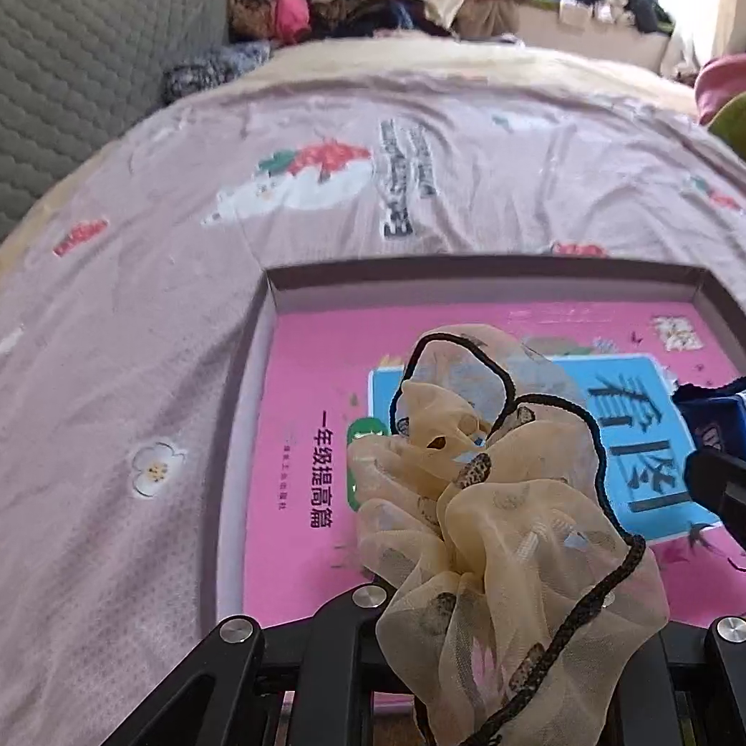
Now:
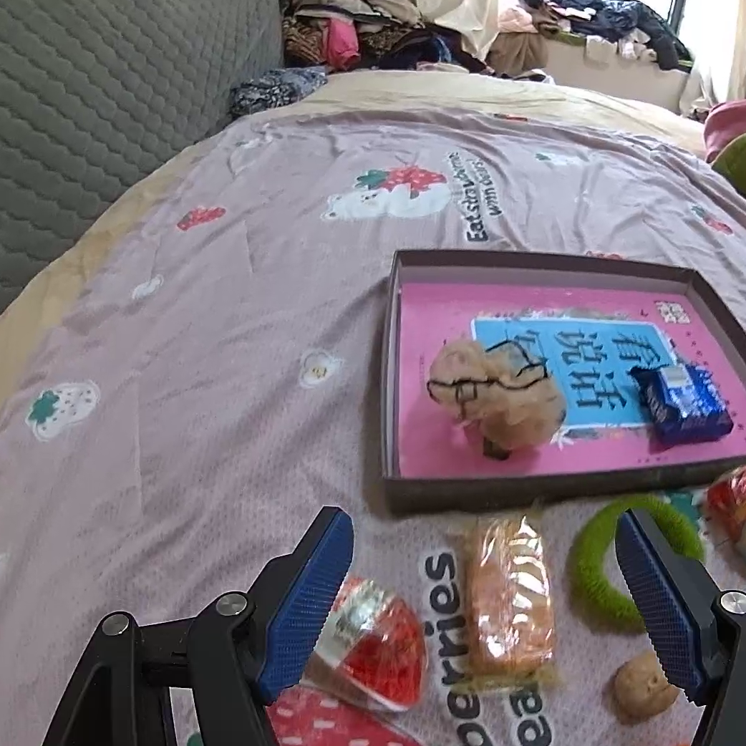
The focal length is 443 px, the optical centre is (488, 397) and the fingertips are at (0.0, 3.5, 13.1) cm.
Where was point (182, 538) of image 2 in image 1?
[35, 705]
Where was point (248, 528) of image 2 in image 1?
[86, 714]
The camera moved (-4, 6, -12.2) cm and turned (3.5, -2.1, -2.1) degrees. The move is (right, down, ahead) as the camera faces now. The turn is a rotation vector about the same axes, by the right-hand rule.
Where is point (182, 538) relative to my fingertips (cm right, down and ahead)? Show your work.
In image 1: (35, 705)
Lens distortion: too large to triangulate
Estimated depth ≈ 19.8 cm
Right of the camera ≈ -17.4 cm
Down from the camera ≈ 8.0 cm
Offset = (right, down, depth) - fingertips = (-17.4, 8.0, 19.8) - (0.0, 3.5, 13.1) = (-17.4, 4.5, 6.7) cm
Would the fingertips close on that exact spot? no
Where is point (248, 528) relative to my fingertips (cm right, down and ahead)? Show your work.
In image 1: (86, 714)
Lens distortion: too large to triangulate
Estimated depth ≈ 21.2 cm
Right of the camera ≈ -13.3 cm
Down from the camera ≈ 7.3 cm
Offset = (right, down, depth) - fingertips = (-13.3, 7.3, 21.2) - (0.0, 3.5, 13.1) = (-13.3, 3.8, 8.1) cm
Would the fingertips close on that exact spot? no
